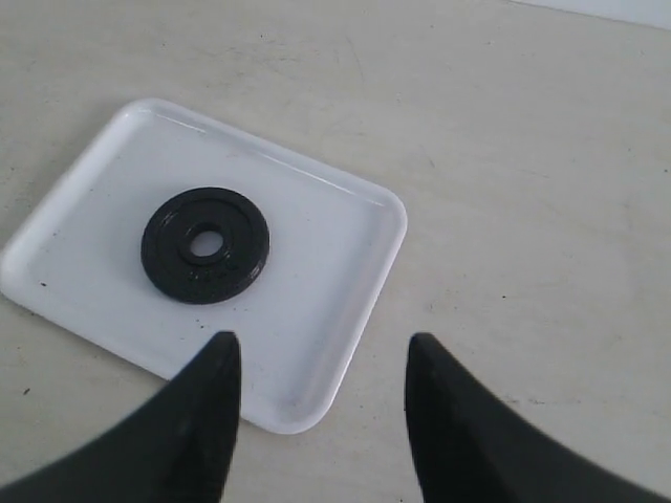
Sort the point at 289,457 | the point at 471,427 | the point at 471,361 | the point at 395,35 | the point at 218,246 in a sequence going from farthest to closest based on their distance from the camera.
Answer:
1. the point at 395,35
2. the point at 218,246
3. the point at 471,361
4. the point at 289,457
5. the point at 471,427

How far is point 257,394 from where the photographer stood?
33.8 centimetres

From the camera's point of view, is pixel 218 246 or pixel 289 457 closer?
pixel 289 457

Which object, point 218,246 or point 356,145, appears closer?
point 218,246

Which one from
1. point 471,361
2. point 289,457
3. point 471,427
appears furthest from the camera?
point 471,361

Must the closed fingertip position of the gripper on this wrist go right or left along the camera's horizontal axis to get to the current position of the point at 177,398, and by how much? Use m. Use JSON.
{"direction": "left", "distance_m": 0.025}

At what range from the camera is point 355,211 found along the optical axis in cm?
40.1

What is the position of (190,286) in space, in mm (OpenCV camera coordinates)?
(-100, 39, 358)

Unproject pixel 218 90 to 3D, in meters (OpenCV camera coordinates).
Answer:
(-0.102, -0.123, 0.459)

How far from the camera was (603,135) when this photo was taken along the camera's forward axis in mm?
442

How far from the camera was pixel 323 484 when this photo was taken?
0.314 metres

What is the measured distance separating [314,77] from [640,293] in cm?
31.5

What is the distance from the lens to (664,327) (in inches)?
14.29

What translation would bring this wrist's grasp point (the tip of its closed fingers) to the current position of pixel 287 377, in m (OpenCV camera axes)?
(-0.030, 0.066, 0.223)

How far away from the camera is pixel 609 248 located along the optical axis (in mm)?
392

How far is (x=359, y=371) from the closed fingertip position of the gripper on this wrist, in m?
0.235

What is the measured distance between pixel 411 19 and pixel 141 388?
405 mm

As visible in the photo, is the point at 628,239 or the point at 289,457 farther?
the point at 628,239

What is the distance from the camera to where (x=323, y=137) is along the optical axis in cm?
43.7

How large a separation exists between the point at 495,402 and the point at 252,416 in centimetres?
26.7

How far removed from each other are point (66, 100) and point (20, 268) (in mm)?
160

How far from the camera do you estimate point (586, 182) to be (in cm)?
41.9

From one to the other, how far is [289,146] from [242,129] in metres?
0.044

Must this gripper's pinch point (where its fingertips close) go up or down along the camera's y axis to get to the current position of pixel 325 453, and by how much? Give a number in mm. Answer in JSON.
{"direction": "down", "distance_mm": 106}

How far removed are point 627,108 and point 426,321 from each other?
0.274 metres

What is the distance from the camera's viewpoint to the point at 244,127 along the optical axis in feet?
1.446

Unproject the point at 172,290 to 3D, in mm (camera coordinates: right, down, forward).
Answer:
(-111, 42, 357)
